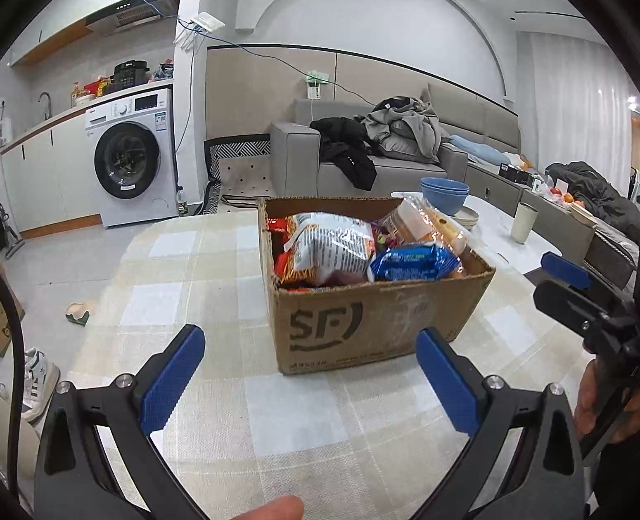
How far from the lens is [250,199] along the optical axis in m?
2.14

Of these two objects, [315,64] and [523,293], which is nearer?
[523,293]

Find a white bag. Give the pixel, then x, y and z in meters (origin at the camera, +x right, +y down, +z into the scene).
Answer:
(334, 247), at (0.013, -0.012, 0.228)

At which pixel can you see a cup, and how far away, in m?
(524, 228), 0.863 m

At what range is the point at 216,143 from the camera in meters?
2.29

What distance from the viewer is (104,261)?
4.348 feet

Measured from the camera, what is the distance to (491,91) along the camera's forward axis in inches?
102.99

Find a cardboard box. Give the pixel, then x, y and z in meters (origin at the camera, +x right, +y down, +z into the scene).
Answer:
(375, 320), at (0.051, 0.056, 0.226)

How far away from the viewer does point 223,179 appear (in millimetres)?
2498

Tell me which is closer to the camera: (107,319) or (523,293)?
(107,319)

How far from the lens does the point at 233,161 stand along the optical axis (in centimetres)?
242.8

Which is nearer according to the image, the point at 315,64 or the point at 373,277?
the point at 373,277

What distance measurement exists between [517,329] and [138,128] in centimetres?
217.1

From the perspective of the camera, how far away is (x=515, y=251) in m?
0.84

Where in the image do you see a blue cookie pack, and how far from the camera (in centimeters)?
[417,261], 23.2 centimeters

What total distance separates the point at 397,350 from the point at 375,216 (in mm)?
196

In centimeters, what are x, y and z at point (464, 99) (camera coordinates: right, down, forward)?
(200.8, -218.0, 258.0)

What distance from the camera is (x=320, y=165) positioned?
57.34 inches

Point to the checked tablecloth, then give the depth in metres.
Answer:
(219,292), 0.371 metres

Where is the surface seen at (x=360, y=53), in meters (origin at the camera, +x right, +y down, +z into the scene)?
(0.476, -2.309, 2.140)

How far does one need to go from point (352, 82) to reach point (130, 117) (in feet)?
7.36

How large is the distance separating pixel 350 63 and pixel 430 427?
10.055ft
